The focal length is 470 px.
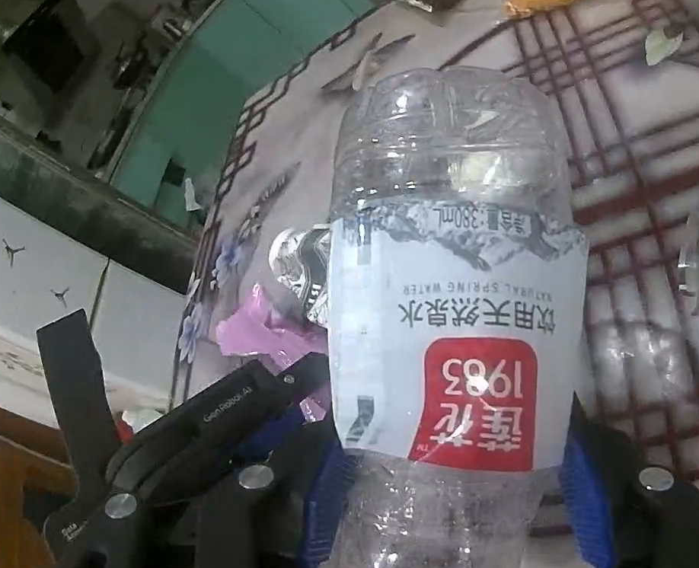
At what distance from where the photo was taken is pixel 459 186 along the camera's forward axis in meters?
0.093

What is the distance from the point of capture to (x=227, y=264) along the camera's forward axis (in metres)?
0.486

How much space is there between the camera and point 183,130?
2.245 m

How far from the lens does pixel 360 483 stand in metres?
0.102

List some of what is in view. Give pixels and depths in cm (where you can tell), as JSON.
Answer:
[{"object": "empty clear water bottle", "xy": [453, 310]}, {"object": "pink bag", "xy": [259, 333], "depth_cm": 30.5}]

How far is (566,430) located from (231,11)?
110.65 inches

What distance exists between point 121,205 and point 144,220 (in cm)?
12.2

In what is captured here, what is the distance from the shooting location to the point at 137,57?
230.5 cm

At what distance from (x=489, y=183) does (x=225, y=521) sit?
8.2cm

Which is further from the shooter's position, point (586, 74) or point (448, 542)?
point (586, 74)

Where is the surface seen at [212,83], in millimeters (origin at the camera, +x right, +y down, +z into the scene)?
(-852, -1141, 2490)

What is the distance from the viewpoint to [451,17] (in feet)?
1.281

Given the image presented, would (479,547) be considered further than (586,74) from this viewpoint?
No

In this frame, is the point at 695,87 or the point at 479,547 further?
the point at 695,87

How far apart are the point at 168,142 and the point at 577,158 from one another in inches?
89.30

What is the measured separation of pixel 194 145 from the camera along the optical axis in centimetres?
227.7

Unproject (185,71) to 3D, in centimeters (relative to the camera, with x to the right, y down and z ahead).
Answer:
(-98.3, -116.5, 234.8)

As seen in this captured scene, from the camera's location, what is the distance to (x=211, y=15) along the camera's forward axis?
2.311m
